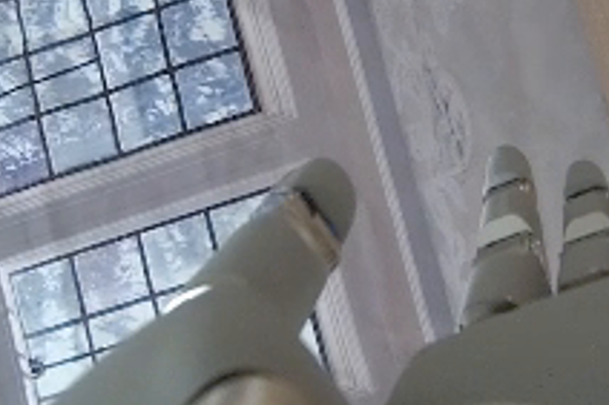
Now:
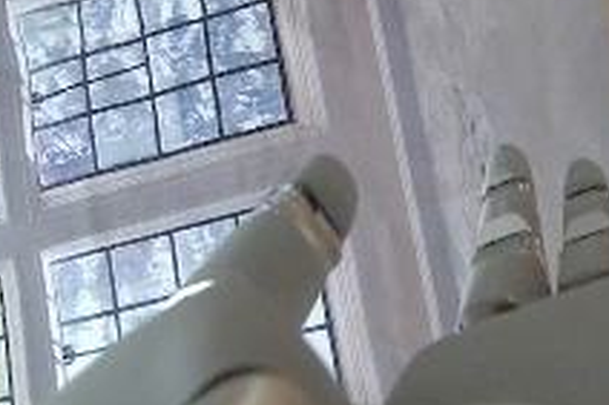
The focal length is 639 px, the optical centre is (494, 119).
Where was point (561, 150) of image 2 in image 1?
[538, 125]
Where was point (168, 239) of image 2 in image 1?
[135, 240]
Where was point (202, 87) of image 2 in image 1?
[160, 81]
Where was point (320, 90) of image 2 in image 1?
[286, 77]
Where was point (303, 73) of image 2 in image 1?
[266, 60]
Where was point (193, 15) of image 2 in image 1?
[145, 6]
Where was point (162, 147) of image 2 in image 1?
[121, 146]
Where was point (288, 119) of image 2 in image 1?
[254, 108]
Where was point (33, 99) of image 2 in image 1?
out of view
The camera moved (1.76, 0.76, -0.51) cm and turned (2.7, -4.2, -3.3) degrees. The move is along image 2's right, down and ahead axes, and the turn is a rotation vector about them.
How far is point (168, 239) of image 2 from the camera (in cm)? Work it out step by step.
Same point in image 1: (135, 240)
Lens distortion: small, but non-square pixels can throw off triangulation
Depth by eye ~ 59.5 cm
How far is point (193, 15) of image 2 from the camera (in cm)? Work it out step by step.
Same point in image 1: (145, 6)
Lens distortion: small, but non-square pixels can throw off triangulation
Depth by eye ~ 61.2 cm
